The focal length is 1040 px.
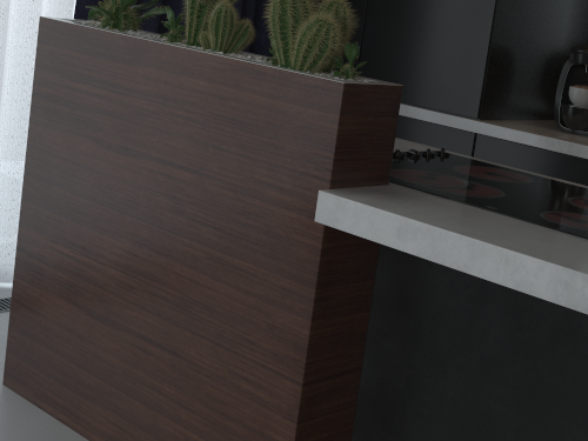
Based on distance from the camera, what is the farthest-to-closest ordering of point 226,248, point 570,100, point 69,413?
point 570,100, point 69,413, point 226,248

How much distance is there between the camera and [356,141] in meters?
1.99

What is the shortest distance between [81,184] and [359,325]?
81cm

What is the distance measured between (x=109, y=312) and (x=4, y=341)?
30.4 inches

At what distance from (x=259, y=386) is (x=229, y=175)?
0.43 meters

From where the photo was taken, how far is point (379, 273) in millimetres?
2123

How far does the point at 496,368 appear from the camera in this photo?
1.94 m

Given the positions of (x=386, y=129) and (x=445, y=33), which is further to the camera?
(x=445, y=33)

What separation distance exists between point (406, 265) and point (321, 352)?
0.24 meters

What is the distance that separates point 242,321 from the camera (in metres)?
2.16

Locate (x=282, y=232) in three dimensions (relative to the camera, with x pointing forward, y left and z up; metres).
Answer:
(2.06, 0.02, -0.02)

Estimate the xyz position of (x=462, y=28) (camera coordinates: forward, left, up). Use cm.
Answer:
(354, -58, 66)

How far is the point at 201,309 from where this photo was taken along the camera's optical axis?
2246 mm

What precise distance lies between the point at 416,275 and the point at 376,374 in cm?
24

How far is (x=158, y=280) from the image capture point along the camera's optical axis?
234cm

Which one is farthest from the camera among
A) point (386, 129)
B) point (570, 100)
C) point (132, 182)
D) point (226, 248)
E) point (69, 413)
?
point (570, 100)

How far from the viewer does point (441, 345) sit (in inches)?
79.8

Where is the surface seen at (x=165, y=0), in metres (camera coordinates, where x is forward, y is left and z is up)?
(3.75, 0.47, 0.79)

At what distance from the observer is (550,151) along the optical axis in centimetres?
333

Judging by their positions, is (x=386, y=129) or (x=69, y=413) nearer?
(x=386, y=129)

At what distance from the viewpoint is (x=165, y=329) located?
7.66 feet

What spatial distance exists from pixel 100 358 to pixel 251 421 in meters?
0.51
